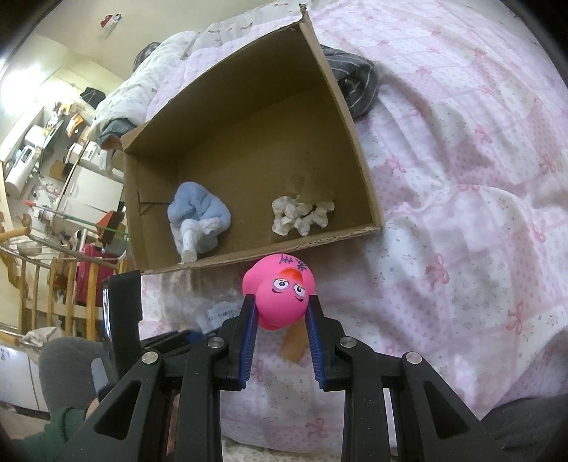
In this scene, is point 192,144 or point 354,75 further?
point 192,144

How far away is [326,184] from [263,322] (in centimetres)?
15.5

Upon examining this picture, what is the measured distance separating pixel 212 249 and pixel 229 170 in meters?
0.11

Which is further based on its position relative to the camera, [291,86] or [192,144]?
[192,144]

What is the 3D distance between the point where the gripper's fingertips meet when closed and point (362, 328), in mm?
85

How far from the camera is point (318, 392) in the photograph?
0.16m

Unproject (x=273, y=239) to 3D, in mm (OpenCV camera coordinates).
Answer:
(-10, -7, 242)

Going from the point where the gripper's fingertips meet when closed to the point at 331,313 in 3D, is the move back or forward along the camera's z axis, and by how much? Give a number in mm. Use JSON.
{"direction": "forward", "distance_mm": 54}

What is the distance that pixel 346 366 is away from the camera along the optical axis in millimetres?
67

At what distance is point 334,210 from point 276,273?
0.387 ft

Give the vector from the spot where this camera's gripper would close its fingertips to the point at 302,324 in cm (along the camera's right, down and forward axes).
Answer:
(1.8, 3.7, 6.6)

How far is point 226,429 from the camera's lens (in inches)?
7.44

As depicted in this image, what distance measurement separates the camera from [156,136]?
0.23 metres

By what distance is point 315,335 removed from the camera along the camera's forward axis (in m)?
0.08

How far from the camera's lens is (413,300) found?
145 millimetres

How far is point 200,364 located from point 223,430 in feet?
0.76

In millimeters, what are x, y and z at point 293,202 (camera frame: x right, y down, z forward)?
(11, -43, 214)

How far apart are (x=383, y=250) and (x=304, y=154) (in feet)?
0.44

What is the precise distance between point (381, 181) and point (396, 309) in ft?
0.41

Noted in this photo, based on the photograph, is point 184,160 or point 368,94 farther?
point 184,160

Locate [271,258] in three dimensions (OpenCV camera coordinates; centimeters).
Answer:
(-0.6, 0.7, 12.8)

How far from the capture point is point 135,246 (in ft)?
0.79

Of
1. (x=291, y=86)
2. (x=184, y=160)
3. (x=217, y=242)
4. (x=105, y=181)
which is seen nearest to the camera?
(x=291, y=86)

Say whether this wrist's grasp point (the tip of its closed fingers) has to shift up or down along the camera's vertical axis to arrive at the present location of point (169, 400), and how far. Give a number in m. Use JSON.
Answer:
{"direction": "down", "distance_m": 0.021}

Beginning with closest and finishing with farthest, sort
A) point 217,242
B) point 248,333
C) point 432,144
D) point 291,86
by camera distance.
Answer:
point 248,333 < point 432,144 < point 291,86 < point 217,242

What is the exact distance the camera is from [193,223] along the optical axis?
0.23 metres

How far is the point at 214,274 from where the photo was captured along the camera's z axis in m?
0.27
